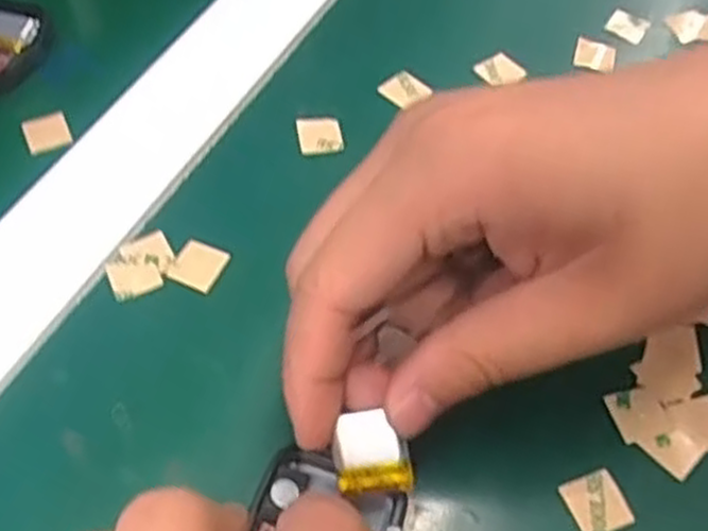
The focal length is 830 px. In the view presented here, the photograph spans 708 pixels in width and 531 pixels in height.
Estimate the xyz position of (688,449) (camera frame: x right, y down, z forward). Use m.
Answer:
(0.094, 0.052, 0.238)

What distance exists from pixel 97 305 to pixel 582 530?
0.153 meters

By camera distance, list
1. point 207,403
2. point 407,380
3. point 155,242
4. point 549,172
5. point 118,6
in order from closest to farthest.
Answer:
1. point 549,172
2. point 407,380
3. point 207,403
4. point 155,242
5. point 118,6

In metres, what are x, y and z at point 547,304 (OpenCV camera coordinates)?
(0.044, 0.009, 0.191)

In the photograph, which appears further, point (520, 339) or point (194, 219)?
point (194, 219)

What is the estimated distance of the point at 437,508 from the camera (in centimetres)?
22.3

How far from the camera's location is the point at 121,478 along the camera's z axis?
0.222 m

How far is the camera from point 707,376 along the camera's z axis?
253 millimetres

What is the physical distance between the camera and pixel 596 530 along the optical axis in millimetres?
223

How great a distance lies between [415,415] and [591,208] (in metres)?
0.065

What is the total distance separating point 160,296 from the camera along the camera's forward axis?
255 millimetres

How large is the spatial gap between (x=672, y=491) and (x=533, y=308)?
81 mm

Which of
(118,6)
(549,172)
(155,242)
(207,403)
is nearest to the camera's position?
(549,172)

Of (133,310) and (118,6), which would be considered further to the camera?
(118,6)

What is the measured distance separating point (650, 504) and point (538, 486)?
0.030 m

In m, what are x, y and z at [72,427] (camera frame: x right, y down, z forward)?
(-0.079, 0.045, 0.229)

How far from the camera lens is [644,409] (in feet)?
0.800

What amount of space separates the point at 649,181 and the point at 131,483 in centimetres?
15.0

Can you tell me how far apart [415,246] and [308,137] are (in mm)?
126

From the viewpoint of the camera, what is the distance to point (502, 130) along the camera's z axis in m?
0.177

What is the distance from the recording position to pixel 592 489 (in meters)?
0.229

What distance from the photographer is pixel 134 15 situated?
1.016 metres

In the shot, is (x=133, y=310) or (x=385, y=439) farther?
(x=133, y=310)
